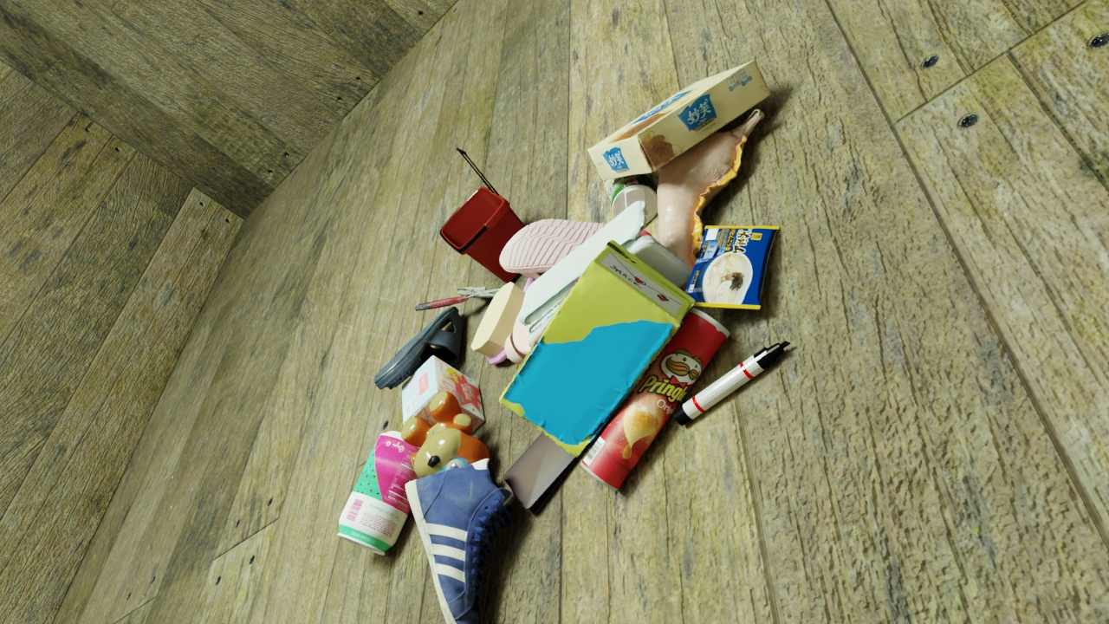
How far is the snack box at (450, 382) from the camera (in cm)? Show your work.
Edges: (401, 393), (481, 393)
True size across the view ≈ 11.9 cm
Apparent size = 481 - 401 = 80 px
Focal length ≈ 800 px
Depth = focal length · true size / apparent size = 800 · 11.9 / 80 = 119.0 cm
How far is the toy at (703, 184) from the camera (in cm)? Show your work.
Edges: (760, 110), (686, 265)
True size across the view ≈ 21.8 cm
Apparent size = √((760 - 686)² + (265 - 110)²) = 172 px
Depth = focal length · true size / apparent size = 800 · 21.8 / 172 = 101.4 cm
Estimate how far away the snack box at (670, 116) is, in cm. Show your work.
Edges: (598, 174), (761, 72)
True size across the view ≈ 26.0 cm
Apparent size = √((761 - 598)² + (174 - 72)²) = 192 px
Depth = focal length · true size / apparent size = 800 · 26.0 / 192 = 108.3 cm
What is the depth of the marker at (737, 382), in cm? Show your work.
Edges: (675, 420), (789, 342)
True size across the view ≈ 14.6 cm
Apparent size = √((789 - 675)² + (420 - 342)²) = 138 px
Depth = focal length · true size / apparent size = 800 · 14.6 / 138 = 84.6 cm
